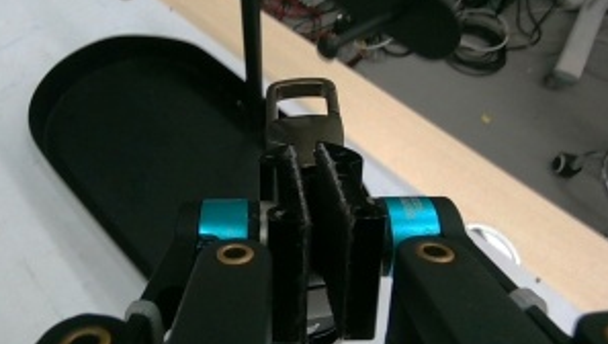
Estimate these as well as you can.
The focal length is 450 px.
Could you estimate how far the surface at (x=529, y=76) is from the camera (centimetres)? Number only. 138.7
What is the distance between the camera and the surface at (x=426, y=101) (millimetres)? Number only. 1294
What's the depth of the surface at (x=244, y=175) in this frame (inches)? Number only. 13.2
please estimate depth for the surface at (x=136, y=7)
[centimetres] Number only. 43.8
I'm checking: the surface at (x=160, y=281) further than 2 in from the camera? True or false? True
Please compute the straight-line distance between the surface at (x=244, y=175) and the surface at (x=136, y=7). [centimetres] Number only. 23.7
